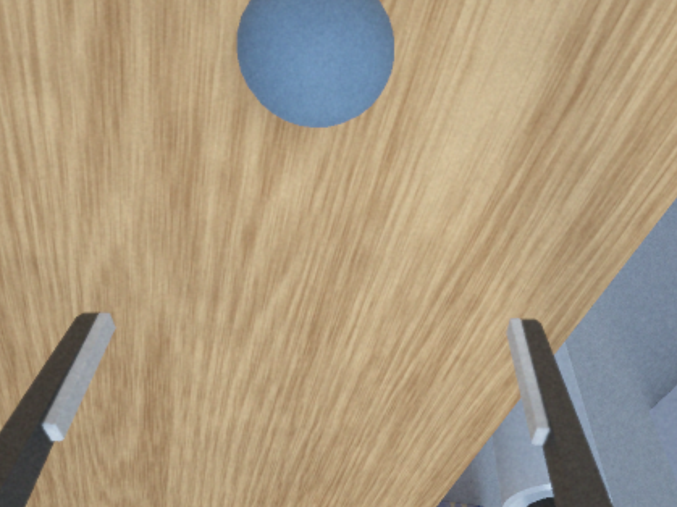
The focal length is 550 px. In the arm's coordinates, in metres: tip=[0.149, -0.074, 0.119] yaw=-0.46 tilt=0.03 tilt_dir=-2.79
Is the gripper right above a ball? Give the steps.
Ball: at (315, 46)
Going straight down, the gripper lands at: (344, 83)
Offset right in the picture: about -0.008 m
Offset up in the picture: about 0.013 m
Picture right, in the arm's axes = (cos(yaw), sin(yaw)) = (cos(-0.46), sin(-0.46)) = (0.896, -0.444)
Picture up, in the arm's axes = (-sin(yaw), cos(yaw)) = (0.444, 0.896)
Move = offset right * picture right + offset up * picture up = -0.008 * (0.896, -0.444) + 0.013 * (0.444, 0.896) = (-0.001, 0.015) m
New position = tip + move = (0.149, -0.074) + (-0.001, 0.015) = (0.148, -0.059) m
Distance to move = sqrt((-0.001)^2 + 0.015^2) = 0.015 m
Lined up (within 0.02 m)? 0.015 < 0.02, so yes
